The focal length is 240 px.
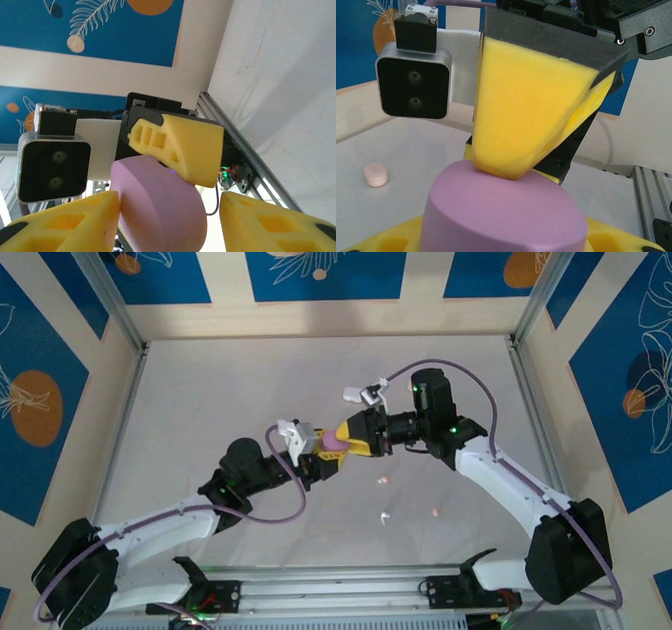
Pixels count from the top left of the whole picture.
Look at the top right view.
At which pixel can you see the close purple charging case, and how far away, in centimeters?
(502,232), 4.5 centimeters

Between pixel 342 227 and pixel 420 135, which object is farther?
pixel 420 135

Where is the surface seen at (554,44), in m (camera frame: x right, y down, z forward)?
(0.016, -0.025, 0.076)

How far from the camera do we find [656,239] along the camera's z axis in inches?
16.30

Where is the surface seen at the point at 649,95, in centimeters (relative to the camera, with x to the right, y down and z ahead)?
(34.9, -7.4, 58.6)

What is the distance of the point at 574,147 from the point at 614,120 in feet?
1.805

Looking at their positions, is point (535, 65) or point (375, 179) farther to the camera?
point (375, 179)

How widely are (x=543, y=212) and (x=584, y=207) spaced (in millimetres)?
473

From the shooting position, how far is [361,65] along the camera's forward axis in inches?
25.11

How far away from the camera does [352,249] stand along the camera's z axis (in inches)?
2.37

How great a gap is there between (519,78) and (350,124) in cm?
71.7

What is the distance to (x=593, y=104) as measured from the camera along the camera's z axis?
8.7 cm

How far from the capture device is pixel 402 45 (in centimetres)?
13.6

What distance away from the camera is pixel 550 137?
0.066 metres

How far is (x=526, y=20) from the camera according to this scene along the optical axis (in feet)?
0.301

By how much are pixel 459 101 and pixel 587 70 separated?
0.121 m

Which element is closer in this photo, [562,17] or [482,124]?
[482,124]

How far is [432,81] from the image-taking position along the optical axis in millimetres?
143
